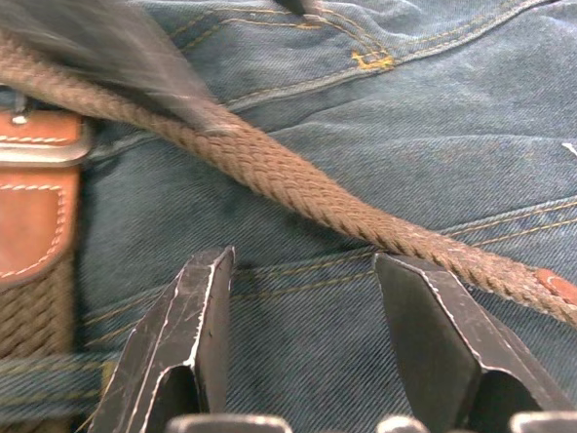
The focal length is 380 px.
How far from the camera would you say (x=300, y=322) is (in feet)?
0.36

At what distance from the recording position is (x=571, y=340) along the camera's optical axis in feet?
0.36

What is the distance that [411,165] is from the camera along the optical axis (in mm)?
140

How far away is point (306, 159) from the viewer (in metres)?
0.14

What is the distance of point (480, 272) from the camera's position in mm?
101

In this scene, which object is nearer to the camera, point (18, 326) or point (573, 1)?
point (18, 326)

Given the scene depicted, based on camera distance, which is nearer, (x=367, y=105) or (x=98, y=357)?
(x=98, y=357)

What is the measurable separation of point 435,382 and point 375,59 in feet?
0.45

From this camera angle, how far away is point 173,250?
0.385 feet

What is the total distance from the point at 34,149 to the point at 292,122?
0.09m

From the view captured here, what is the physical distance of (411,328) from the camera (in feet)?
0.26

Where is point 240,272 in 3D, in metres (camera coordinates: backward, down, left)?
(-0.118, 0.017, 0.015)

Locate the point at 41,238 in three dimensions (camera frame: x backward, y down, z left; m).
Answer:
(-0.107, 0.006, 0.070)

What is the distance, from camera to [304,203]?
102 mm

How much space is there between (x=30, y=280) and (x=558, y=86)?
206mm

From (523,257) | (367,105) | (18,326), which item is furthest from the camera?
(367,105)

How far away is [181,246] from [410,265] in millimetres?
69

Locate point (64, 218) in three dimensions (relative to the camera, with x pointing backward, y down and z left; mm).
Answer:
(-111, 1, 66)

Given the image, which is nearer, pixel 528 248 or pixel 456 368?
pixel 456 368

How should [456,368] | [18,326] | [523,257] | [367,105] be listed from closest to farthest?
[456,368] < [18,326] < [523,257] < [367,105]

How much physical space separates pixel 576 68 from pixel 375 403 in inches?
6.37

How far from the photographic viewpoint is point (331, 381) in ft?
0.34

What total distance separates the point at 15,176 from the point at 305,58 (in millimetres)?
118
